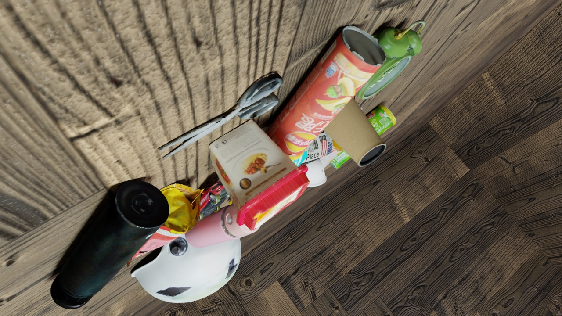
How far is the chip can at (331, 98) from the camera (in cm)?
58.1
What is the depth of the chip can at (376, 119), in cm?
114.6
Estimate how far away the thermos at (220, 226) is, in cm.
78.1
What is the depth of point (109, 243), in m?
0.513
